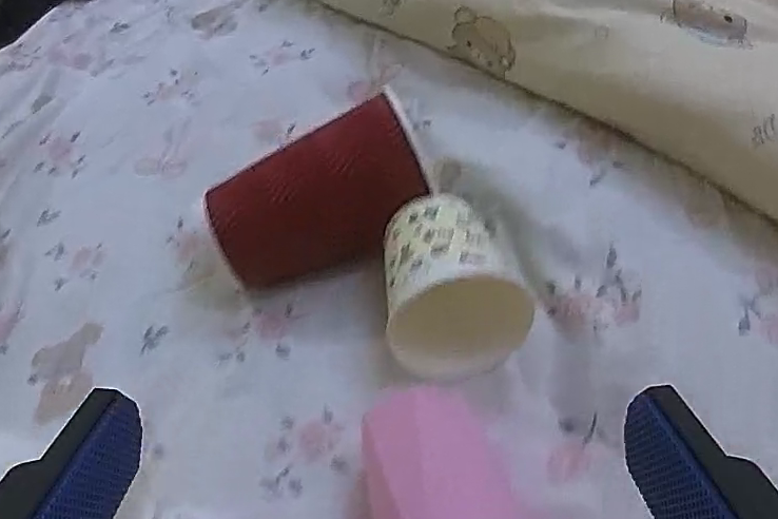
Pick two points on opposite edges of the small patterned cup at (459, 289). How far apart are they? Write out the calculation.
Physical size ≈ 9.0 cm
Endpoints: (456, 196), (462, 376)
Apparent size = √((462 - 456)² + (376 - 196)²) = 180 px
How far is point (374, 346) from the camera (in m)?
0.334
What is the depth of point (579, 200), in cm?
35.5
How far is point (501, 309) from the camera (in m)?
0.294
